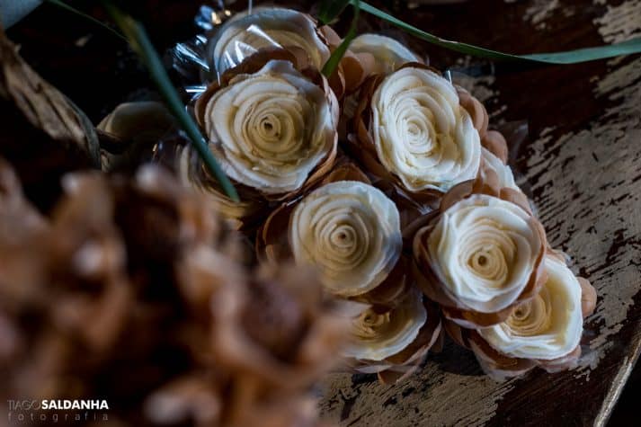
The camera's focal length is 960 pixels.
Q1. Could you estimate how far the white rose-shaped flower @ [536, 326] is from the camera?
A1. Roughly 32.5 cm from the viewpoint.

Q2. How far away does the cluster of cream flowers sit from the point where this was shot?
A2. 31.7 cm, roughly.

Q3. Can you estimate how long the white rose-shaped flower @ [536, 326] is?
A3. Best guess, 4.6 cm.

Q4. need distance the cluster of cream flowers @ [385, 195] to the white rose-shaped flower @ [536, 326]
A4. ~6.8 cm

